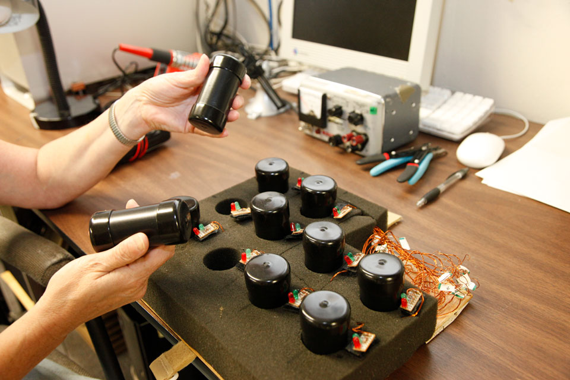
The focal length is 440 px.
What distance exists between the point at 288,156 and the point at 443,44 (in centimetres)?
63

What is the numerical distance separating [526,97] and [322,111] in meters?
0.59

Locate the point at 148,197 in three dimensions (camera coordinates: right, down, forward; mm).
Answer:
(-296, 16, 955)

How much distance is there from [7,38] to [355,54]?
1030mm

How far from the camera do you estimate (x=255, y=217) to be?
708 mm

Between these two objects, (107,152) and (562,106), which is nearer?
(107,152)

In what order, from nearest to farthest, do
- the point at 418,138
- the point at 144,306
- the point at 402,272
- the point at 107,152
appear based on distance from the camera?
1. the point at 402,272
2. the point at 144,306
3. the point at 107,152
4. the point at 418,138

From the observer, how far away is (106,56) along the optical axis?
5.04ft

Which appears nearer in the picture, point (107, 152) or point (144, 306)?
point (144, 306)

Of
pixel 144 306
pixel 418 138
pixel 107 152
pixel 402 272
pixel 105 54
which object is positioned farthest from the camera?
pixel 105 54

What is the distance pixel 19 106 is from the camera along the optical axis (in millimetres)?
1451

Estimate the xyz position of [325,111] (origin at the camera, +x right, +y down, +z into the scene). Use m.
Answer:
(0.10, -0.20, 1.11)

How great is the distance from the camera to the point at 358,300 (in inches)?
23.5

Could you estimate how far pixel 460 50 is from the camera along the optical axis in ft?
4.25

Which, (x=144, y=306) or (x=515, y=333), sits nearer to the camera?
(x=515, y=333)

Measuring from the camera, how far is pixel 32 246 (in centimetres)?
78

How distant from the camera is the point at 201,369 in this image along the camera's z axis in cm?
62

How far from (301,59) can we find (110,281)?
3.35 ft

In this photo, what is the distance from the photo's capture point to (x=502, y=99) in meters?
1.27

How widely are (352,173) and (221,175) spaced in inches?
12.0

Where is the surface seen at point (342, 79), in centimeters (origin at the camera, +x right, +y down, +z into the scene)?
(15, -28, 112)

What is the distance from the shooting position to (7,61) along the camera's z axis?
4.62 ft

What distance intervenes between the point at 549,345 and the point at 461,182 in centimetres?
45
